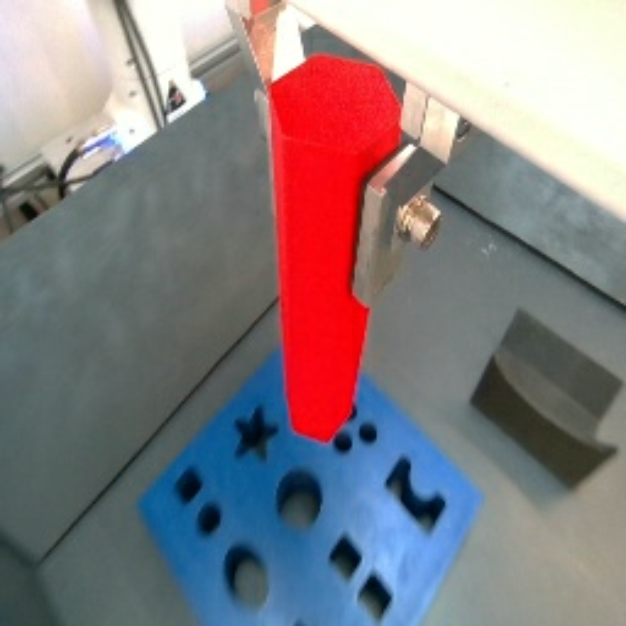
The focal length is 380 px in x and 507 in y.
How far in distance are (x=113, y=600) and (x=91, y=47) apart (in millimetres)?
804

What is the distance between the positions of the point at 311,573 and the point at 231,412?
14.1cm

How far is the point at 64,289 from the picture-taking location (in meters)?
0.380

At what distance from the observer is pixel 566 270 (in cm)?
52.9

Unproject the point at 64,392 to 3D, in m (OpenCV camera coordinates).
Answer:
(-0.241, 0.058, 0.379)

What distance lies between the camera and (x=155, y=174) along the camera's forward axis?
431 millimetres

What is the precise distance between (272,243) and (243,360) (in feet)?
0.408

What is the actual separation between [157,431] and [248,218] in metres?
0.223

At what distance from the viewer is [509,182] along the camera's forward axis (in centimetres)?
56.1

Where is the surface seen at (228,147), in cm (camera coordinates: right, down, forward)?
(-9.7, -15.8, 48.0)

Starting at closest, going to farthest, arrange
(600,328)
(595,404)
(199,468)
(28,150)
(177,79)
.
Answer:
(199,468) < (595,404) < (600,328) < (177,79) < (28,150)

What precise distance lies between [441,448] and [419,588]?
13.5 cm

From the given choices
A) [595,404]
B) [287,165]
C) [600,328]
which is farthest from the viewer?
[600,328]

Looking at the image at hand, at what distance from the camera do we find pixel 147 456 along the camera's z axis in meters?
0.427

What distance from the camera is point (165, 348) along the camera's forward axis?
1.430ft

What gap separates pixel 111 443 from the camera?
40.6 centimetres

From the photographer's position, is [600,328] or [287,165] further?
[600,328]

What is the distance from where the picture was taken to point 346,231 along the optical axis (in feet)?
0.447

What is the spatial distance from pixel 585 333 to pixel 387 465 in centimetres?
32.1

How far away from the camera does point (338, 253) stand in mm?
144

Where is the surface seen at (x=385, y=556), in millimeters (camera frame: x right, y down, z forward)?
(68, 155, 327)

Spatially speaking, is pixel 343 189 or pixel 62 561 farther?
pixel 62 561

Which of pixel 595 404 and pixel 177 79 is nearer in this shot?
pixel 595 404
